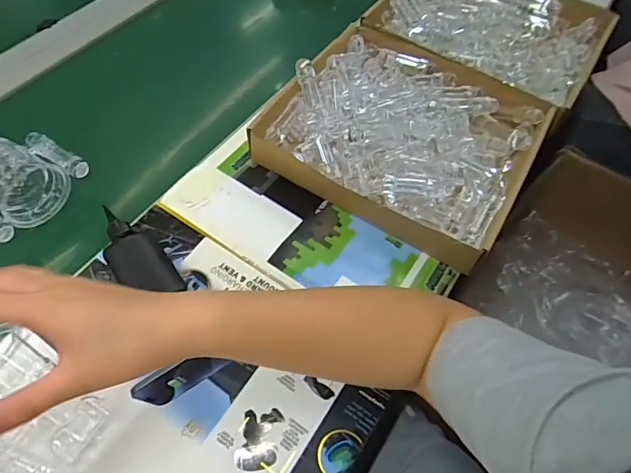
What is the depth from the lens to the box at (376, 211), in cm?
60.2
